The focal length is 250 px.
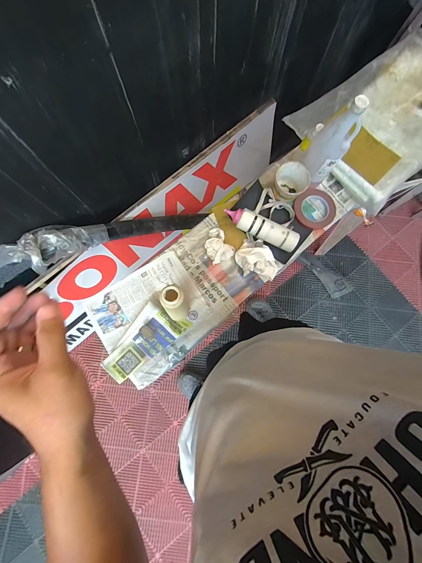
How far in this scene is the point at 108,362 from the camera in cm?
62.1

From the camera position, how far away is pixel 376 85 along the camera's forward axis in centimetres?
80.4

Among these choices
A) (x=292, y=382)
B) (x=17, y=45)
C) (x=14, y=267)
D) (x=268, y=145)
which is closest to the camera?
(x=292, y=382)

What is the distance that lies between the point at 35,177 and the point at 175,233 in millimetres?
600

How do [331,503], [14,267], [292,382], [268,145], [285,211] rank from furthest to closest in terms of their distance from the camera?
[268,145] → [14,267] → [285,211] → [292,382] → [331,503]

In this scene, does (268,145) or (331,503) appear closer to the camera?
(331,503)

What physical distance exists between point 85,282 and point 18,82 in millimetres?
702

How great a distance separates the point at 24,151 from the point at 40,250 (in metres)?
0.32

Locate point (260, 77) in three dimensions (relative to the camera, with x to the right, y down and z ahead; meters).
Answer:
(0.186, -0.760, 0.938)

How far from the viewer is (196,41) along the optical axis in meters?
0.67

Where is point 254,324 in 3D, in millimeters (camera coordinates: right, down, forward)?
(139, 136, 808)

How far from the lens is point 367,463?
18.3cm

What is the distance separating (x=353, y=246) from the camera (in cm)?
147.9

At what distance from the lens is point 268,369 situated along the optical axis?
321mm

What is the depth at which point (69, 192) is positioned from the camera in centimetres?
77.8

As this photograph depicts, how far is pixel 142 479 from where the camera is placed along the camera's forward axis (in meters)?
1.26

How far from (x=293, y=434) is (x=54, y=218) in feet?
2.96

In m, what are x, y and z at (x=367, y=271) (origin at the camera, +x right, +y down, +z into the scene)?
(0.909, -0.058, 1.463)

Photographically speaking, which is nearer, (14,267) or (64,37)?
(64,37)

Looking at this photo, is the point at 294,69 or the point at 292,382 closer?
the point at 292,382

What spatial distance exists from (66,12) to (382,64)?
91.0cm

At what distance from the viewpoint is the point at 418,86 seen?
0.82 metres

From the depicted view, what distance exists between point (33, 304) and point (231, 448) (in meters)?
0.25
